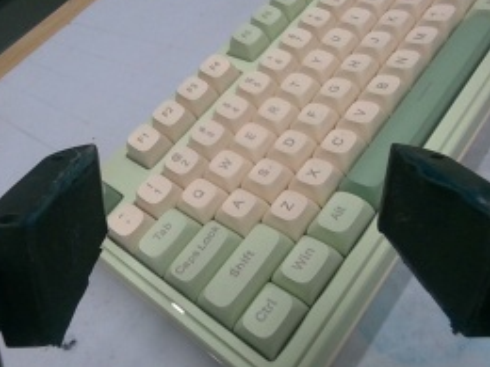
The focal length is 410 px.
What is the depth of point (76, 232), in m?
0.092
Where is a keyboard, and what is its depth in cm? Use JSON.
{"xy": [370, 61], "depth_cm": 19.8}
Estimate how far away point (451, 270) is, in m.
0.084
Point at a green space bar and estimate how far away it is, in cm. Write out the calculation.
Position in the image: (411, 123)
Edges: (406, 97), (438, 120)
Apparent size = sqrt((438 - 406)^2 + (120 - 97)^2) = 39 px
Real size: about 1.7 cm
Distance from the camera = focal length * real size / apparent size = 410 * 1.7 / 39 = 17.9 cm
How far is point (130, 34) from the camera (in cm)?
35.3
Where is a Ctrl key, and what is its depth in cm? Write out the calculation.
Position in the image: (274, 315)
Edges: (252, 346), (289, 294)
Apparent size = sqrt((289 - 252)^2 + (346 - 294)^2) = 64 px
Real size: about 2.2 cm
Distance from the camera = focal length * real size / apparent size = 410 * 2.2 / 64 = 14.1 cm
